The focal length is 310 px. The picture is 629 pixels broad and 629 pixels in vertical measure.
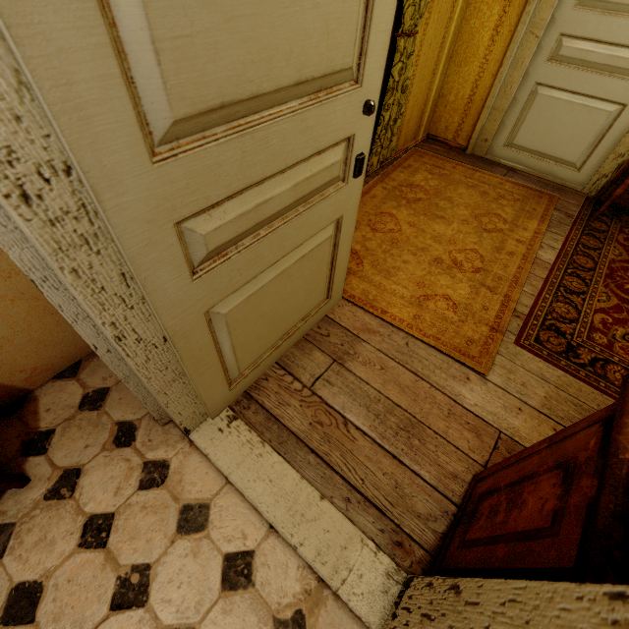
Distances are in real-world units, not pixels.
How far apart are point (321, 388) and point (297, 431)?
0.28 meters

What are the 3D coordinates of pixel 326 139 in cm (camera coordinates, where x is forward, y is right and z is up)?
(112, 4, 63)

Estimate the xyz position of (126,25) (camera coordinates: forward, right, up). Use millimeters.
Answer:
(548, -328, 505)

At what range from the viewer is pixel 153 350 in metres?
1.05

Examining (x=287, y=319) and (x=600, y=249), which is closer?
(x=287, y=319)

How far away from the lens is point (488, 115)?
352cm

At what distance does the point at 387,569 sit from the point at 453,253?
219cm

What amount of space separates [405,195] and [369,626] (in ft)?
10.3

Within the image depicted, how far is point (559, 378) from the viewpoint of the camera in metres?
1.91

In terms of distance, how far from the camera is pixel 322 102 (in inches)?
39.8

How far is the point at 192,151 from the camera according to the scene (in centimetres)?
75

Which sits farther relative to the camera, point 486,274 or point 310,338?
point 486,274

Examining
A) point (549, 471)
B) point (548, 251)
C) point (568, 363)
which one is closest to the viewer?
point (549, 471)

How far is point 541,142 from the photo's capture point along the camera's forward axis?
3.41m

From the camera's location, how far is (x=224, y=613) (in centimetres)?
118

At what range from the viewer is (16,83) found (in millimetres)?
496

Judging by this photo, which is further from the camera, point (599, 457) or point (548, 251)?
point (548, 251)

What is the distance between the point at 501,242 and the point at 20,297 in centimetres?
326

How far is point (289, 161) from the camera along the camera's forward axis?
1.03 metres

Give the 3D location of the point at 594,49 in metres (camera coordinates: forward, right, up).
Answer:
(2.80, 2.49, 2.36)

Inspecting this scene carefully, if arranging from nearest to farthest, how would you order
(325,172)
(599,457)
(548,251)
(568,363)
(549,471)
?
(599,457) → (549,471) → (325,172) → (568,363) → (548,251)

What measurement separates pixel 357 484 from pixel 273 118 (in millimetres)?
1513

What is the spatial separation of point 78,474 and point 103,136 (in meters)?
1.53
